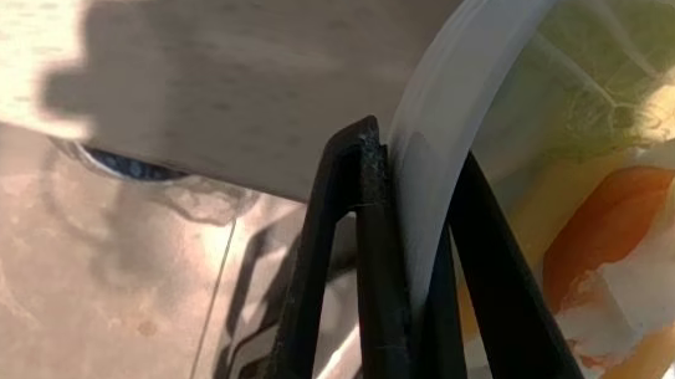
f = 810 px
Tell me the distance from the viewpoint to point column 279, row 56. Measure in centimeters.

27.4 cm

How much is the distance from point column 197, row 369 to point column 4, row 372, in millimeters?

276 mm

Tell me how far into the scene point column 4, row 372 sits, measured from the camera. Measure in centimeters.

115.7 cm

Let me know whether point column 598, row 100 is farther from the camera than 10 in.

No

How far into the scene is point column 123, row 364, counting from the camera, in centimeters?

117.1 cm

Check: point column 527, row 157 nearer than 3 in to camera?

No

